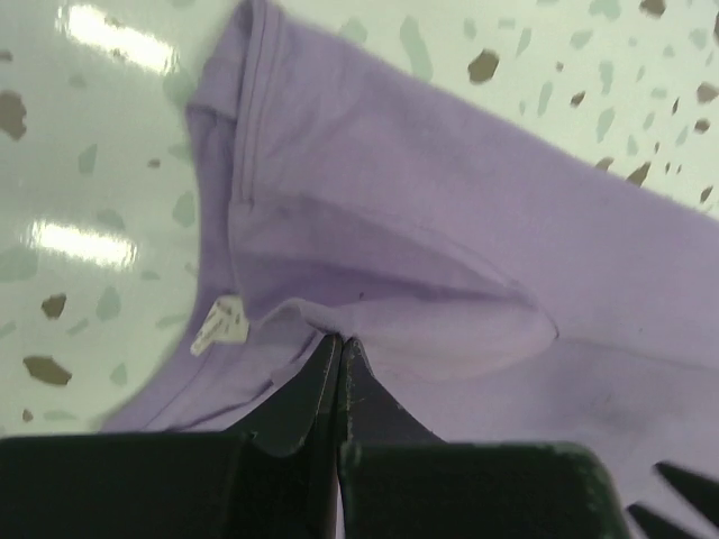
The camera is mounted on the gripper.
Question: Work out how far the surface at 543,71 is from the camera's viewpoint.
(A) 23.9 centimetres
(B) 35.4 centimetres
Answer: A

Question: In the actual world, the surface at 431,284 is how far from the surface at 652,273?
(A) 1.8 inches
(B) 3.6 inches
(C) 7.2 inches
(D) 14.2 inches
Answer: C

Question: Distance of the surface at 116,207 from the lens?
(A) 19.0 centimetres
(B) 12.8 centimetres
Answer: A

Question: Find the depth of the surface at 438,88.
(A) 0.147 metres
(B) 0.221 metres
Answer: B

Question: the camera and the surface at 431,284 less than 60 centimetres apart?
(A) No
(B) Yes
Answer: B

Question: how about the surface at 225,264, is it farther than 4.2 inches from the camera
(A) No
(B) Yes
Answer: B

